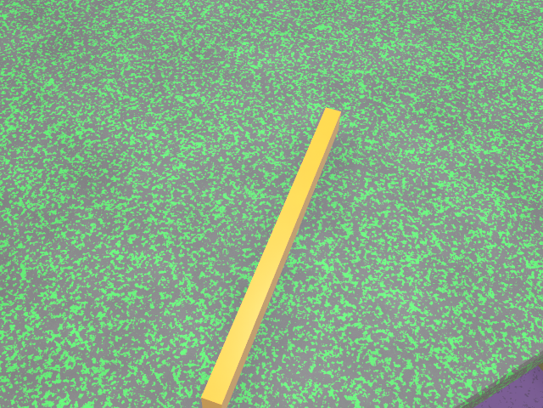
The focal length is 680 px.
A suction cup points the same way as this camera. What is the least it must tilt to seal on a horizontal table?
38°
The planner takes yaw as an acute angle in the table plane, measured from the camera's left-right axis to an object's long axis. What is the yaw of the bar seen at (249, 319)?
71°
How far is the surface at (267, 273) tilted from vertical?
90°
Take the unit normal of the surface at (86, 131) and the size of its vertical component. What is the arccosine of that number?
0°
